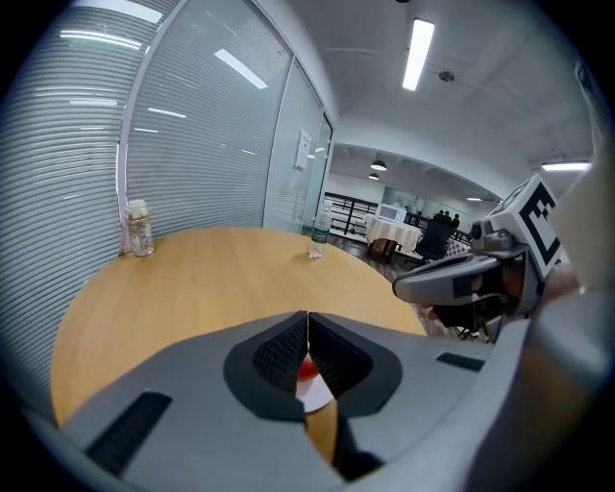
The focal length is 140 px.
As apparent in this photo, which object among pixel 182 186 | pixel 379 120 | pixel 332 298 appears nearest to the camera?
pixel 332 298

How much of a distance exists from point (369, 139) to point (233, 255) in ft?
11.413

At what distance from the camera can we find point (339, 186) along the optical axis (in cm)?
450.0

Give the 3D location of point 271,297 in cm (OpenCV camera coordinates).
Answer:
(-8.7, 12.7, 33.1)

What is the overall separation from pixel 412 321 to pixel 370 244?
104.26 inches

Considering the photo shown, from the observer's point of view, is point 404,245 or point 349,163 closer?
point 404,245

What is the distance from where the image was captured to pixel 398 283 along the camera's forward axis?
135 millimetres

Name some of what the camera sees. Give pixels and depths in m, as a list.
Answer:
- apple [306,368]: 0.150 m

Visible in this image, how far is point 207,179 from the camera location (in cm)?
70.1

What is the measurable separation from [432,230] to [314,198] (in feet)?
7.982

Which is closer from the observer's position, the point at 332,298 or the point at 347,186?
the point at 332,298

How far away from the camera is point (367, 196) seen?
4.326 m

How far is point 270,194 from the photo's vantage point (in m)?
1.369

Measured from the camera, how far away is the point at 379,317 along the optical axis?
12.44 inches

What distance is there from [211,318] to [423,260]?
3.333 meters

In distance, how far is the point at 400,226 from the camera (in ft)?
6.546

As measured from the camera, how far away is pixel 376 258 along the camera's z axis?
2622 millimetres

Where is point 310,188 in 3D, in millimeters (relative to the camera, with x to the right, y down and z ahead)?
(59, -984, 2458)
